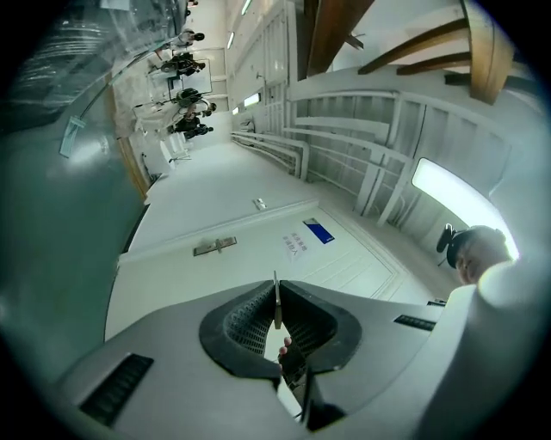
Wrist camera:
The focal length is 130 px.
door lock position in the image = (216, 247)
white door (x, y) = (344, 259)
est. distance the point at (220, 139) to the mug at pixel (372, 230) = not found
